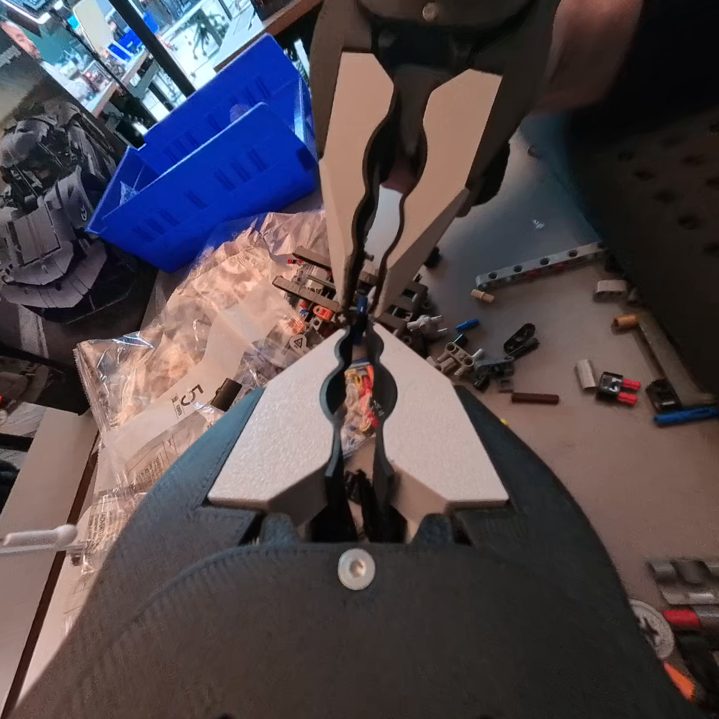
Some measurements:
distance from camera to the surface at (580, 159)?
0.207m
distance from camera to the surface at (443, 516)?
0.060m
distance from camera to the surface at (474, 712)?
0.036m
